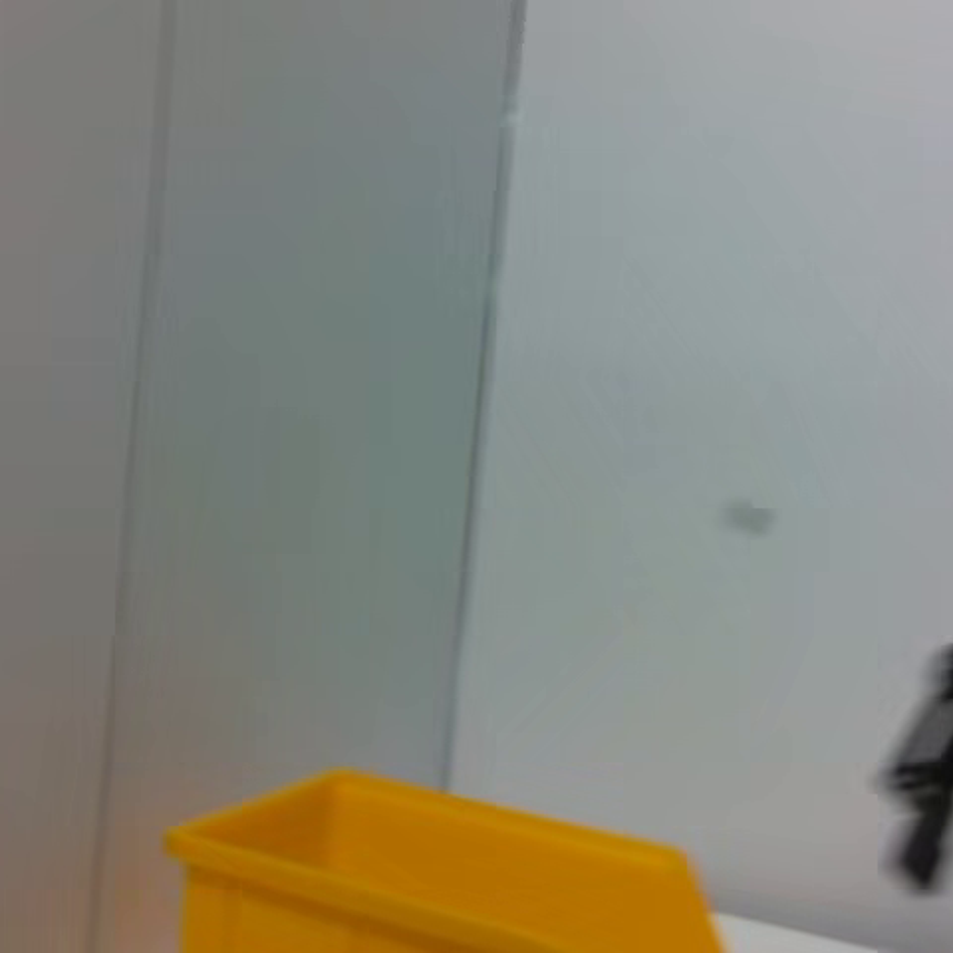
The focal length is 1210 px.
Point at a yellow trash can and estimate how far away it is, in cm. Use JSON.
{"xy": [429, 864], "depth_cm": 58.4}
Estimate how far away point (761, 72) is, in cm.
82.0
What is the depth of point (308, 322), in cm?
66.5
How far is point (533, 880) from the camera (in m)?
0.558
